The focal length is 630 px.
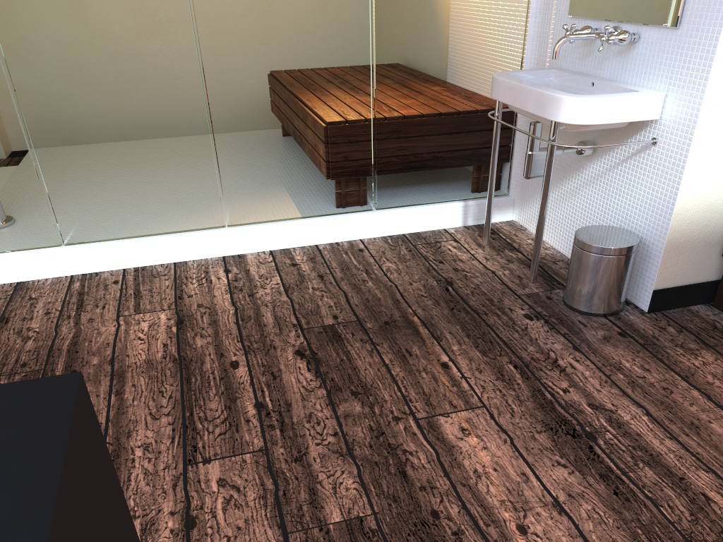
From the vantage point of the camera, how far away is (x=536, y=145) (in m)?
2.34

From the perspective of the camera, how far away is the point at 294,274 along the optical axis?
2633mm

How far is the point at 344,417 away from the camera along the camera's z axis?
1.80m

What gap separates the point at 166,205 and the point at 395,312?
1.11 m

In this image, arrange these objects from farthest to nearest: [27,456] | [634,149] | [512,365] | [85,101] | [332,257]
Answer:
[332,257]
[85,101]
[634,149]
[512,365]
[27,456]

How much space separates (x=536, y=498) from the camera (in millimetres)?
1519

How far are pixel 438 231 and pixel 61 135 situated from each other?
1.68 meters

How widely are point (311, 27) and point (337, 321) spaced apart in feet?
3.86

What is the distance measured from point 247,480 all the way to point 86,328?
104cm

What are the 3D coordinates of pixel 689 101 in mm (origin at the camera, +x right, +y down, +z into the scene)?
(1014, -602, 1935)

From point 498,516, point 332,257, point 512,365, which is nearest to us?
point 498,516

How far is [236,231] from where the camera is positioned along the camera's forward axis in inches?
109

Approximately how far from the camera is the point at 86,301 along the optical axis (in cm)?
245

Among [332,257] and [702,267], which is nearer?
[702,267]

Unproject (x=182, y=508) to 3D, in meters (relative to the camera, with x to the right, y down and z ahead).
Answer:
(-0.43, 0.52, 1.52)

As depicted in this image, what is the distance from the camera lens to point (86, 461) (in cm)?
60

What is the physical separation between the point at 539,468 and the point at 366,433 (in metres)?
0.47

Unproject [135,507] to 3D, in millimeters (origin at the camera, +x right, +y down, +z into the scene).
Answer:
(-550, 515, 1521)

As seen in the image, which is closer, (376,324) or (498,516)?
(498,516)

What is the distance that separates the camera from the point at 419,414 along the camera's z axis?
5.91 ft

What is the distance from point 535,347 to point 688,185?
2.36 ft

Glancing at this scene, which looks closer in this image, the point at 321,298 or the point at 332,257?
the point at 321,298

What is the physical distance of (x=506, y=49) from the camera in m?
2.72
